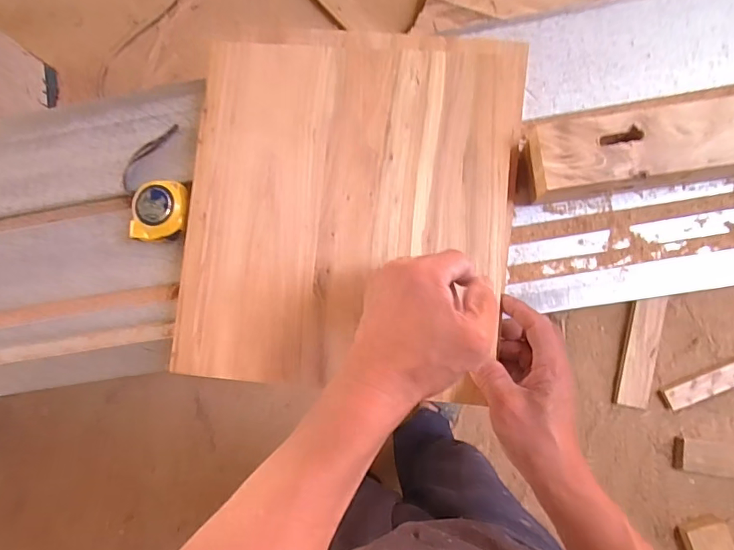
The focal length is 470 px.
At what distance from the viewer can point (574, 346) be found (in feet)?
4.141

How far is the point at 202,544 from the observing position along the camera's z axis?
0.794 ft

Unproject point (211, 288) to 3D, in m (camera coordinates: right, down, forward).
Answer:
(-0.147, 0.012, 0.448)

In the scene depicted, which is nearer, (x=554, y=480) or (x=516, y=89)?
(x=554, y=480)

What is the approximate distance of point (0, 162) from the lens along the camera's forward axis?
53.1 cm

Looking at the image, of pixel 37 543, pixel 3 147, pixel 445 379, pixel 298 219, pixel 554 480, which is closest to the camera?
pixel 445 379

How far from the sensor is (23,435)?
4.426ft

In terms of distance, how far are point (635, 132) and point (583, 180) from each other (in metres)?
0.062

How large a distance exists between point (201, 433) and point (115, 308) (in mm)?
932

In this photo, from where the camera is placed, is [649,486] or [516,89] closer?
[516,89]

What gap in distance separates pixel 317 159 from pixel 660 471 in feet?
4.081

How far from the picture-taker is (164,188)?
464 millimetres

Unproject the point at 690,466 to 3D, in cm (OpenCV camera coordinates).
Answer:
(81.0, 48.1, 118.1)

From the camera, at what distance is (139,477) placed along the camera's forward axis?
1.320 metres

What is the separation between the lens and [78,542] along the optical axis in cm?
135.0

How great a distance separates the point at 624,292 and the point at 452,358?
9.66 inches

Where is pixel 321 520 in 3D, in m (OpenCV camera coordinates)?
(-0.026, 0.137, 0.262)

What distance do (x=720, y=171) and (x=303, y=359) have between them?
429 mm

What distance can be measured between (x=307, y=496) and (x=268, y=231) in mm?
257

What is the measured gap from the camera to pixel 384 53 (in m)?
0.457

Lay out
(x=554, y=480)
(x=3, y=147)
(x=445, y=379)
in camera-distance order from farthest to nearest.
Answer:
1. (x=3, y=147)
2. (x=554, y=480)
3. (x=445, y=379)

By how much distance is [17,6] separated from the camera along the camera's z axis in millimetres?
1425

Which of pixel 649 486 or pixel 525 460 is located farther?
pixel 649 486
